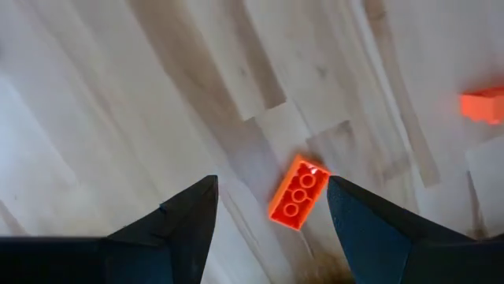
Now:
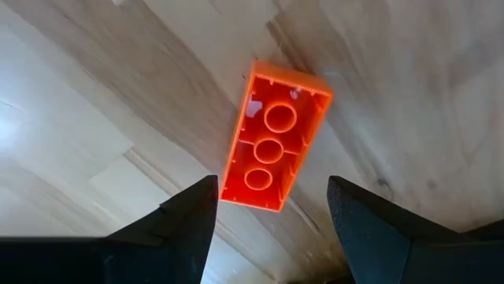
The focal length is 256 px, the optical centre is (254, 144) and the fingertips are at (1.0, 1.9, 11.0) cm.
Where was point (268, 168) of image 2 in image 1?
[297, 205]
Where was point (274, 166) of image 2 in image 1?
[300, 204]
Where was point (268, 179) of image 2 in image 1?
[295, 210]
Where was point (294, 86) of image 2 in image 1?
[314, 167]
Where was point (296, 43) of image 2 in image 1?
[317, 149]
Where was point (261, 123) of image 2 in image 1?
[298, 182]
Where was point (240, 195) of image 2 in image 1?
[280, 217]
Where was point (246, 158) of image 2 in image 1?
[286, 198]
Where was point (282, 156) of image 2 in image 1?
[304, 200]
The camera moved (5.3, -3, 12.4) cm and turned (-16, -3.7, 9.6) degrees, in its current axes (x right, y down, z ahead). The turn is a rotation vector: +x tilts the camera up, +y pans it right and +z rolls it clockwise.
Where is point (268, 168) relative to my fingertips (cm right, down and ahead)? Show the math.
Same point in image 1: (297, 205)
Lens distortion: small
With the camera's turn undone = (297, 205) rotated by (16, 3.7, -9.6) degrees = (317, 124)
Parallax in x = 317 - 268 = 49 px
Pixels from centre = 317 - 254 = 63 px
Depth = (focal length · move right - pixels from centre · move ahead) / parallax = (256 · 5.3 - 63 · 12.4) / 49 = (1356.8 - 781.2) / 49 = 575.6 / 49 = 11.7 cm
Right of the camera = (x - centre x) · depth / focal length = (268 - 254) · 11.7 / 256 = 0.6 cm
Down from the camera = (y - centre y) · depth / focal length = (168 - 144) · 11.7 / 256 = 1.1 cm
Offset = (right, down, depth) - fingertips = (0.6, 1.1, 11.7) - (1.0, 1.9, 11.0) = (-0.4, -0.8, 0.7) cm
Between the fingers? maybe
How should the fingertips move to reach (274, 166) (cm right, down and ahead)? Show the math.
Same point in image 1: (300, 204)
Lens distortion: small
With the camera's turn undone = (300, 204) rotated by (16, 3.7, -9.6) degrees = (320, 122)
Parallax in x = 320 - 274 = 46 px
Pixels from centre = 320 - 254 = 66 px
Depth = (focal length · move right - pixels from centre · move ahead) / parallax = (256 · 5.3 - 66 · 12.4) / 46 = (1356.8 - 818.4) / 46 = 538.4 / 46 = 11.7 cm
Right of the camera = (x - centre x) · depth / focal length = (274 - 254) · 11.7 / 256 = 0.9 cm
Down from the camera = (y - centre y) · depth / focal length = (166 - 144) · 11.7 / 256 = 1.0 cm
Offset = (right, down, depth) - fingertips = (0.9, 1.0, 11.7) - (1.0, 1.9, 11.0) = (-0.1, -0.9, 0.7) cm
Between the fingers? maybe
